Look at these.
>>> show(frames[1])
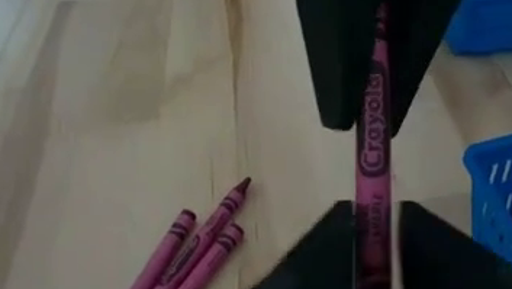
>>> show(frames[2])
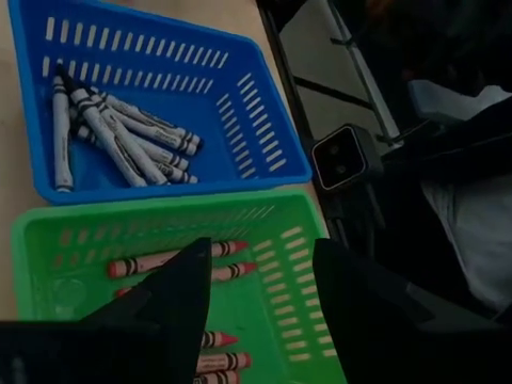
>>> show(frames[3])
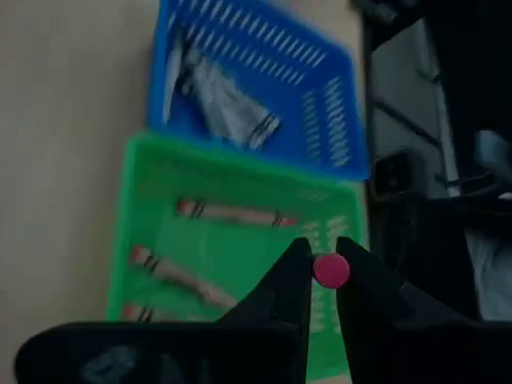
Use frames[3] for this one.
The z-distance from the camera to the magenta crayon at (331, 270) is 8.2 cm.
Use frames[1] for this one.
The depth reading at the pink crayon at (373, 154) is 10.4 cm.
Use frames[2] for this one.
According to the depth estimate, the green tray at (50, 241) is 13.3 cm from the camera.
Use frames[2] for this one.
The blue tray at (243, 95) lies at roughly 25.0 cm from the camera.
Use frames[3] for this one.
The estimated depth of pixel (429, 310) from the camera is 6.0 cm.
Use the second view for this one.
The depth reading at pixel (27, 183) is 17.2 cm.
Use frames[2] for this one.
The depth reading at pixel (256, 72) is 24.1 cm.
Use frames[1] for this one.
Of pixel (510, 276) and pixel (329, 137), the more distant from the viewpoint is pixel (329, 137).
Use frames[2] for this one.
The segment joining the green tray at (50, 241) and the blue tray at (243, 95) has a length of 16.4 cm.
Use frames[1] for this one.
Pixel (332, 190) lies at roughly 25.4 cm from the camera.
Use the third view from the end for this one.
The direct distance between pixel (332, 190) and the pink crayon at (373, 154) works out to 15.3 cm.
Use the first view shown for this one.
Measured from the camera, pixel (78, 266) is 24.4 cm away.
